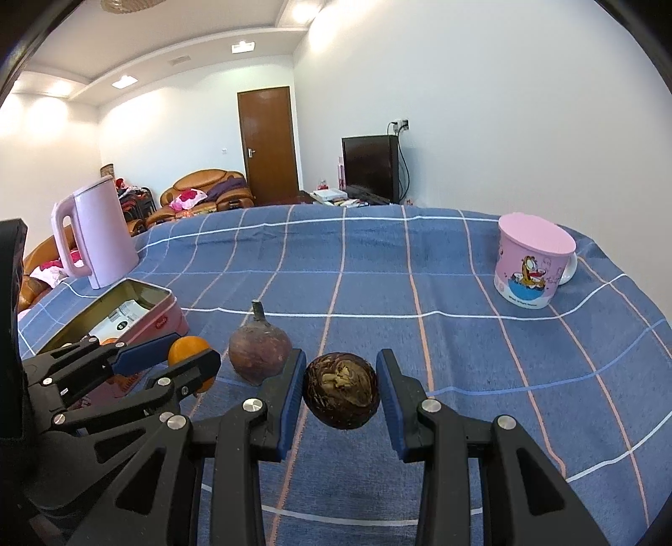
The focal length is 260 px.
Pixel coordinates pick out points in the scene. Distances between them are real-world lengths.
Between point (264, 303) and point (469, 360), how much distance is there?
0.22m

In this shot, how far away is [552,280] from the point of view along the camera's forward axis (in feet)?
0.69

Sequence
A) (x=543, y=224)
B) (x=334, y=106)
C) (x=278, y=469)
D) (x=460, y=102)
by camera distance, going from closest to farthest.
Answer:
(x=278, y=469)
(x=543, y=224)
(x=460, y=102)
(x=334, y=106)

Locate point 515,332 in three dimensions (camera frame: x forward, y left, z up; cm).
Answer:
(21.1, -17.6, -4.3)

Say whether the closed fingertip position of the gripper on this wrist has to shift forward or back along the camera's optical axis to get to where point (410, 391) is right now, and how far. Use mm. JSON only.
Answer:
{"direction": "back", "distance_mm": 46}

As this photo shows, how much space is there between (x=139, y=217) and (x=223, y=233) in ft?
12.20

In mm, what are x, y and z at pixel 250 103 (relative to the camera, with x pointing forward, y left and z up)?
(3212, 1432, 3005)

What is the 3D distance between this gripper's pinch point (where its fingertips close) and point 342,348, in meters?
0.09

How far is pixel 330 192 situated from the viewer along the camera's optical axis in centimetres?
217.8

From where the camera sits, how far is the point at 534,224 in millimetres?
237

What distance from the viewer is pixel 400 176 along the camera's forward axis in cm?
153.8

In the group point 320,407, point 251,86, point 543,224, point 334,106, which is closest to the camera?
point 320,407

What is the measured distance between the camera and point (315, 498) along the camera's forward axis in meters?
0.11

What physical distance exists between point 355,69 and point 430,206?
1460 mm

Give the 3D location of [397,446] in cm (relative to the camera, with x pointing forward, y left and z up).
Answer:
(6.6, -1.8, -4.7)

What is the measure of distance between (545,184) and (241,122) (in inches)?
165.76

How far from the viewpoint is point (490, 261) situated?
1.031 ft

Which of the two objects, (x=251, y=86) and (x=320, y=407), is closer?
(x=320, y=407)

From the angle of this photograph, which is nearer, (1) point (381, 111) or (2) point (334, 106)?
(1) point (381, 111)

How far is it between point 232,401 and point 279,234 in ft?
0.88

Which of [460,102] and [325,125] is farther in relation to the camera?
[325,125]

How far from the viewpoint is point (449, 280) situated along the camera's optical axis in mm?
299

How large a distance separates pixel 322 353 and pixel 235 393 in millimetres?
80

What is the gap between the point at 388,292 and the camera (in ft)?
0.93

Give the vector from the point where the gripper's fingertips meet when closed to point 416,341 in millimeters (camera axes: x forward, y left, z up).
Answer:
(84, -65, -9)

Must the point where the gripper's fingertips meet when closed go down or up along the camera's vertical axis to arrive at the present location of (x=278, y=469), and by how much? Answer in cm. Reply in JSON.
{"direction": "down", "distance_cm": 7.5}

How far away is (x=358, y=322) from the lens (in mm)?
245
